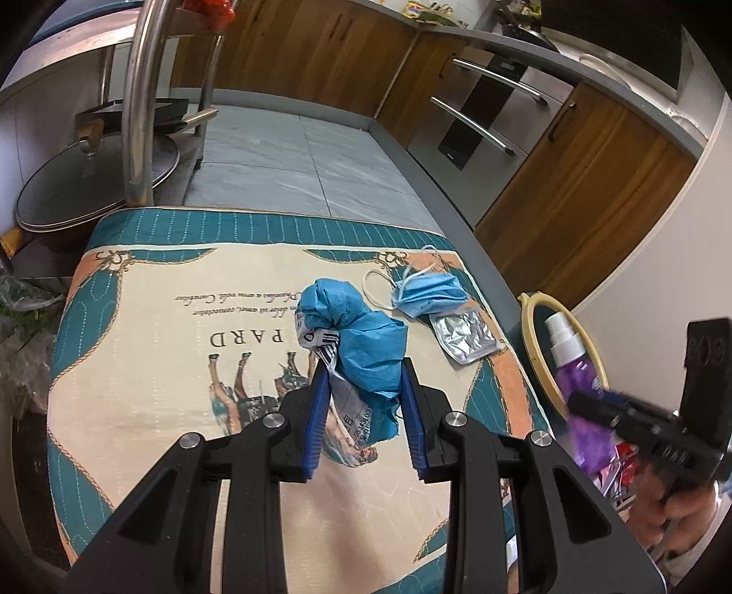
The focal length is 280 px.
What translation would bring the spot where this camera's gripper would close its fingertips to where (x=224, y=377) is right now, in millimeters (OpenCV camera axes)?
(-103, 23, 56)

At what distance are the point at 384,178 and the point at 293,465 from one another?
3.842 ft

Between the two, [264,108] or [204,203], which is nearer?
[204,203]

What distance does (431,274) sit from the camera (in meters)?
0.324

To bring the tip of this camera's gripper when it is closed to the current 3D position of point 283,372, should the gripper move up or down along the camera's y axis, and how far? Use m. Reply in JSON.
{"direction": "down", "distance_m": 0.022}

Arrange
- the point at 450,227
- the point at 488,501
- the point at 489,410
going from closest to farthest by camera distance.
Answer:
1. the point at 488,501
2. the point at 489,410
3. the point at 450,227

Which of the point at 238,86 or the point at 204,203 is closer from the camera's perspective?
the point at 204,203

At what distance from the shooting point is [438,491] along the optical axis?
187 mm

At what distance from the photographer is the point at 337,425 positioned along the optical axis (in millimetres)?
199

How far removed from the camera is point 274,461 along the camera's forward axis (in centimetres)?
6.4

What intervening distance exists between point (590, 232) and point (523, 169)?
0.277 meters

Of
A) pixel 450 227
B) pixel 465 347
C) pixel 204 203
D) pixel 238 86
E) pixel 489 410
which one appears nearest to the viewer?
pixel 489 410

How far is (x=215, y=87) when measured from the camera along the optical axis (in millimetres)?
982

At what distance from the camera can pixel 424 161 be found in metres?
1.057

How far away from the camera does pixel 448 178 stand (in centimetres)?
93.8

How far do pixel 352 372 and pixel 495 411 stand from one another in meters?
0.234

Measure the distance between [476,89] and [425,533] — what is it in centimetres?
118.2

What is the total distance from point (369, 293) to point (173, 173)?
52.6 centimetres

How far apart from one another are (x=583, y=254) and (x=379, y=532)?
691 millimetres

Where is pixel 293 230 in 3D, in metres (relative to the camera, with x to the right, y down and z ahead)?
(-0.079, -0.080, 0.313)

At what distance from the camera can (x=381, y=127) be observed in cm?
135.6

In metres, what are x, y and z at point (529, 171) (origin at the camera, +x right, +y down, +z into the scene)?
(0.471, -0.363, 0.632)

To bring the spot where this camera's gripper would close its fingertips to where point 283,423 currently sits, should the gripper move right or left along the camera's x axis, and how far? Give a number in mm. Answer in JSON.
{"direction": "left", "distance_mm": 23}

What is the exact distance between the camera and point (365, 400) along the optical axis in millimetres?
108

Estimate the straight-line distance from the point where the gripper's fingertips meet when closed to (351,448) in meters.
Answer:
0.097

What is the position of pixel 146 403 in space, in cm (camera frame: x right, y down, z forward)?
(-15.2, 7.3, 14.5)

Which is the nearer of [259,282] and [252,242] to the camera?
[259,282]
